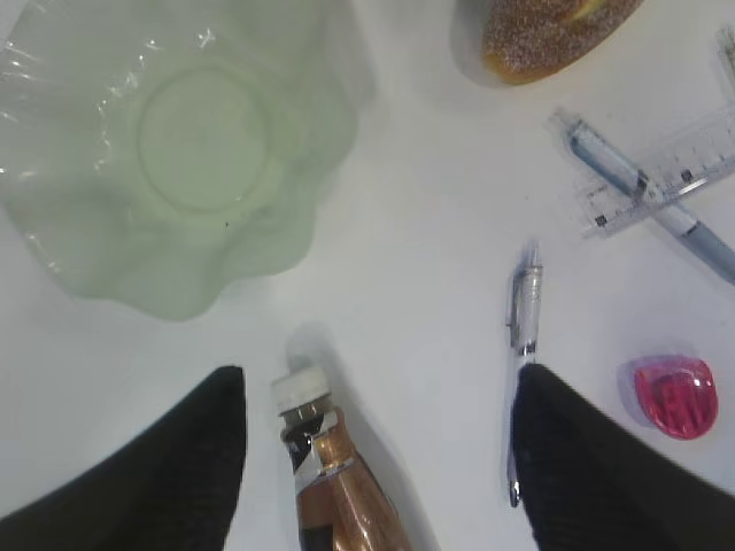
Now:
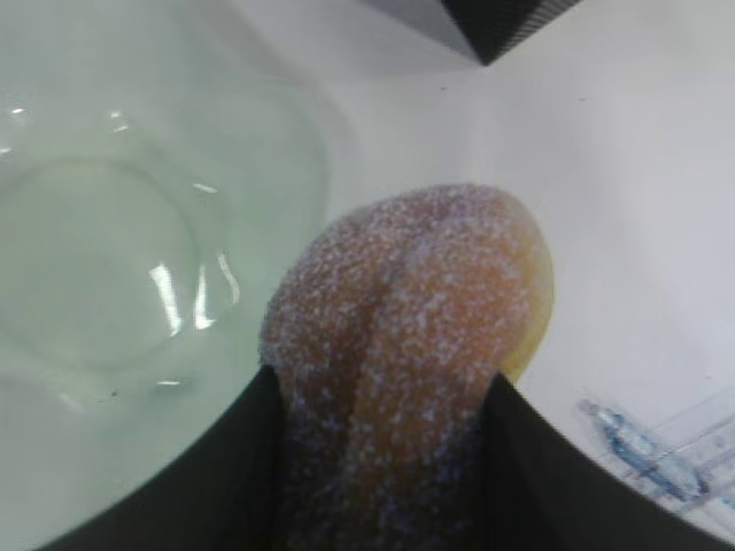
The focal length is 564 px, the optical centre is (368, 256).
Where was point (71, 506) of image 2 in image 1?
[218, 298]
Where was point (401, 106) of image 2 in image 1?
out of view
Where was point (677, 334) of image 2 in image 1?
[632, 107]
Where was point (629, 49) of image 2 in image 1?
out of view
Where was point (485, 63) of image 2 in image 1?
out of view
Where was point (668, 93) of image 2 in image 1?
out of view
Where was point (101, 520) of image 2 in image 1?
on the gripper
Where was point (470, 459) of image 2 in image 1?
on the gripper
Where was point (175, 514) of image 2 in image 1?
on the gripper
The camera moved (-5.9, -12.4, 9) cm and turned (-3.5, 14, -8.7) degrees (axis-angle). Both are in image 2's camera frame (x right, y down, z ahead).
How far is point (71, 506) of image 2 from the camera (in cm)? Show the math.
In image 1: (218, 298)
Lens distortion: small
Corrected for the turn = (218, 298) rotated by (3.5, -14, 8.7) degrees = (55, 229)
Disparity in y = 229 - 506 = -277 px
Pixels from centre = 229 - 256 = -27 px
Depth = (focal length × move down - pixels from centre × move ahead) / disparity = (564 × (-12.4) - (-27) × 9) / (-277) = (-6993.6 - (-243)) / (-277) = -6750.6 / (-277) = 24.4 cm
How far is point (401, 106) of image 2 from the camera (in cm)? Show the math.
In image 1: out of view, so can't triangulate
Depth ≈ 24.5 cm
